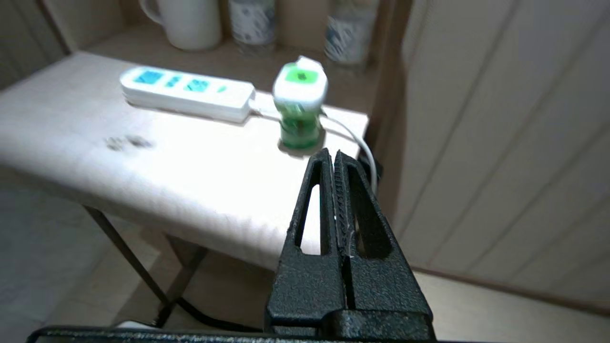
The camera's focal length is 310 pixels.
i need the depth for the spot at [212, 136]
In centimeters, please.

34.5 cm, roughly.

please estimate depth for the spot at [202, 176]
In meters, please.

Maybe 0.299 m.

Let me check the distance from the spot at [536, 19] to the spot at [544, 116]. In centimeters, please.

I'd say 16.2 cm.

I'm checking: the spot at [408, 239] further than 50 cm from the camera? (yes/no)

yes

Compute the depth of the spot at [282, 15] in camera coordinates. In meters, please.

Roughly 0.490 m.

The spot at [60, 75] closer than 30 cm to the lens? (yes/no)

no

